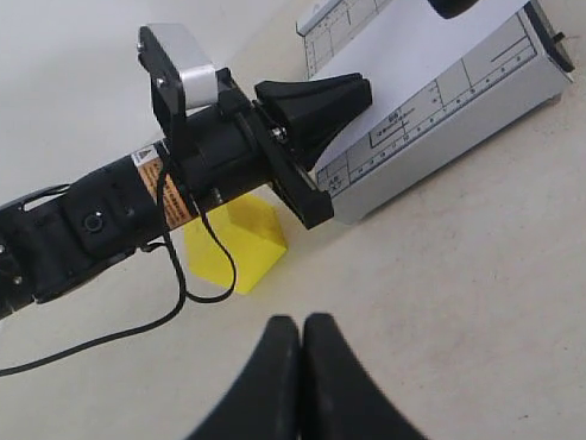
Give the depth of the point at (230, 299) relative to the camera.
53.7 centimetres
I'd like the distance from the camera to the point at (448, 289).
35.2 centimetres
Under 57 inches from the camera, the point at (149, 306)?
Yes
